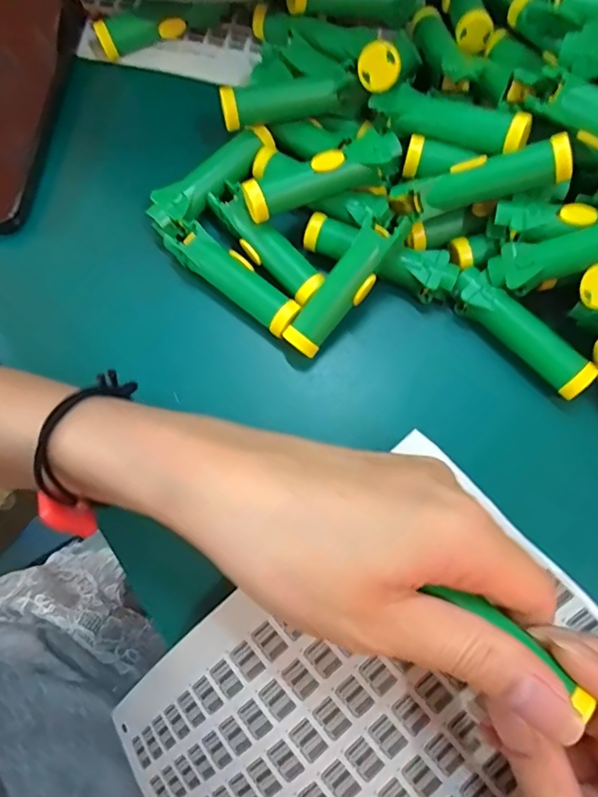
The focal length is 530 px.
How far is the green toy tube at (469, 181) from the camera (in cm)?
25.5
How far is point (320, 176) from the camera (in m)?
0.26
